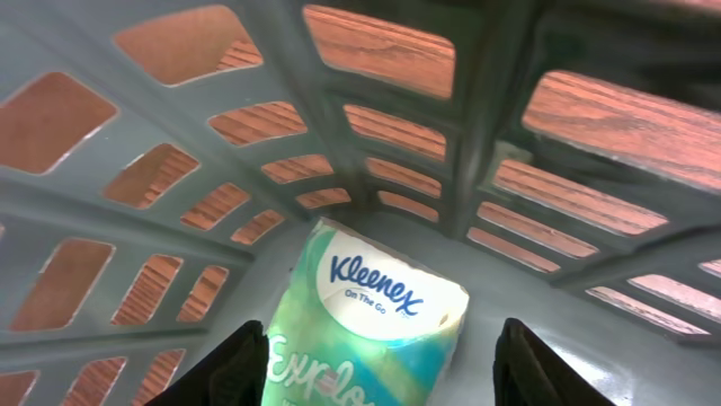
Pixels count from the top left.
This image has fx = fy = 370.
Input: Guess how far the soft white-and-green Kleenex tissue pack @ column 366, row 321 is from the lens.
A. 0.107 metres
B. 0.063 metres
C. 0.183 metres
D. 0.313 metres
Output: A. 0.107 metres
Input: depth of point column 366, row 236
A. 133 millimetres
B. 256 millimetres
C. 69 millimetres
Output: A. 133 millimetres
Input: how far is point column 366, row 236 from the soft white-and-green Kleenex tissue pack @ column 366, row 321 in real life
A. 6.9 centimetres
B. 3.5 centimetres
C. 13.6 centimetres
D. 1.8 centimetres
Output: B. 3.5 centimetres
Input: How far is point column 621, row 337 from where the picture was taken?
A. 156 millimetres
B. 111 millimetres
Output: B. 111 millimetres
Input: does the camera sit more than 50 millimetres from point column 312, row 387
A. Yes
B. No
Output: A. Yes
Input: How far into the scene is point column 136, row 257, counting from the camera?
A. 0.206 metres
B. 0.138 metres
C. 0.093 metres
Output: C. 0.093 metres
